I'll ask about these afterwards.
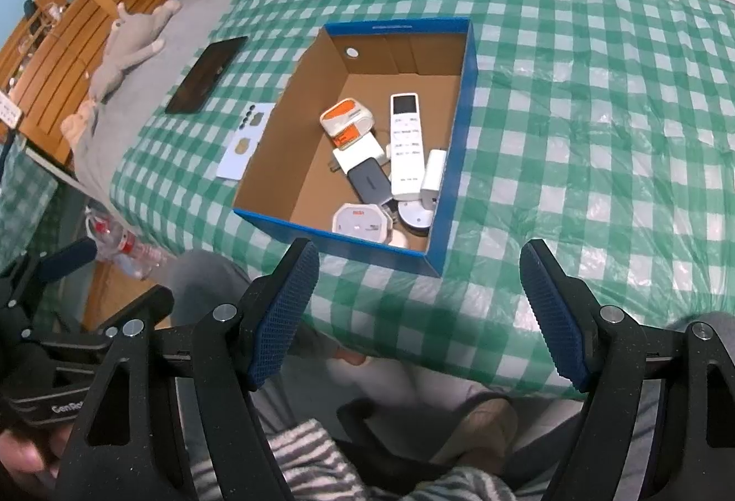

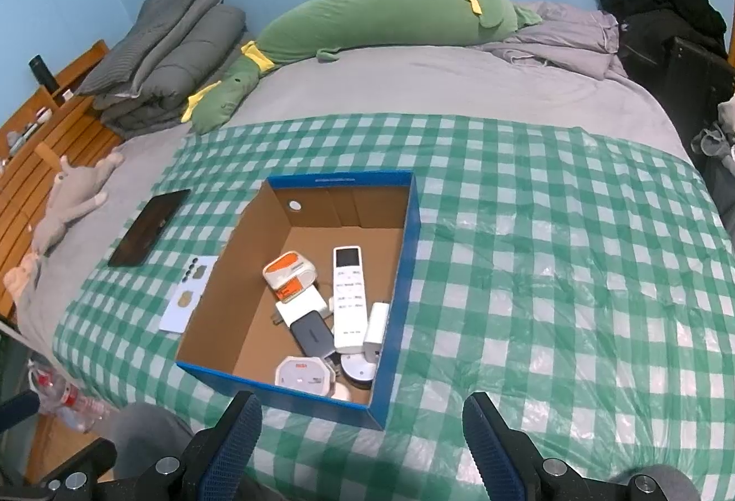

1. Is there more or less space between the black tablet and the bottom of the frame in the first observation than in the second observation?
More
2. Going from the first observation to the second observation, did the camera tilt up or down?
Up
